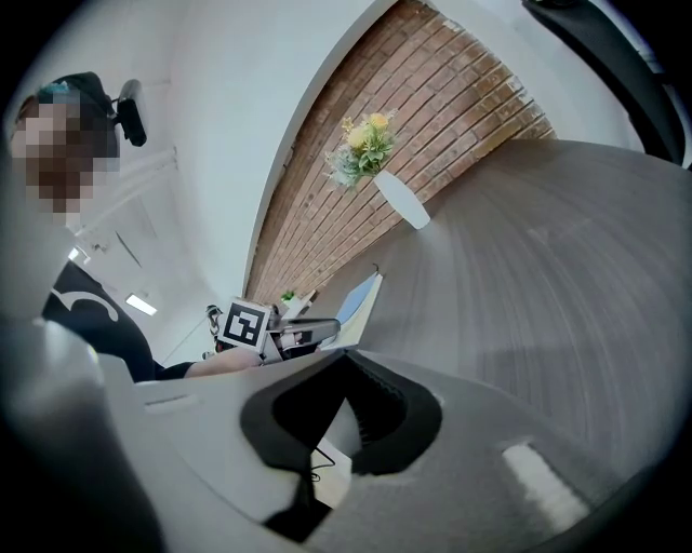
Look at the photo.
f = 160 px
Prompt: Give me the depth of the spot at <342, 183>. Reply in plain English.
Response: Relative to the camera, the spot at <342, 183> sits at a depth of 18.4 inches.

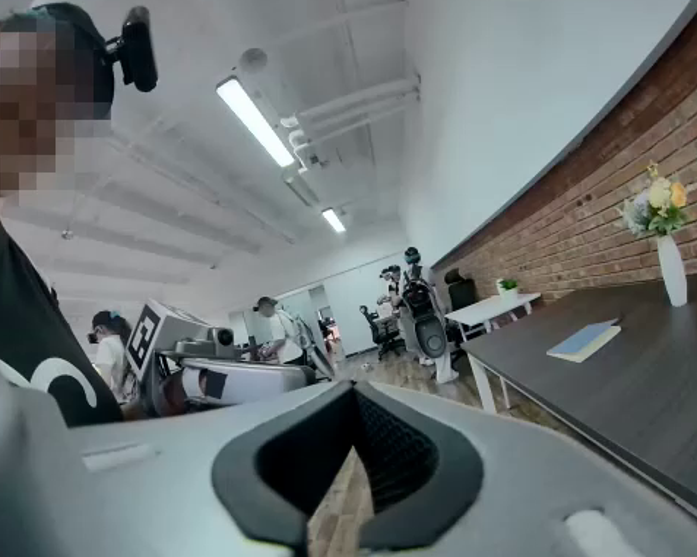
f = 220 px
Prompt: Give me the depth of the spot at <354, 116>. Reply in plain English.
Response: Relative to the camera, the spot at <354, 116> sits at a depth of 67.2 inches.

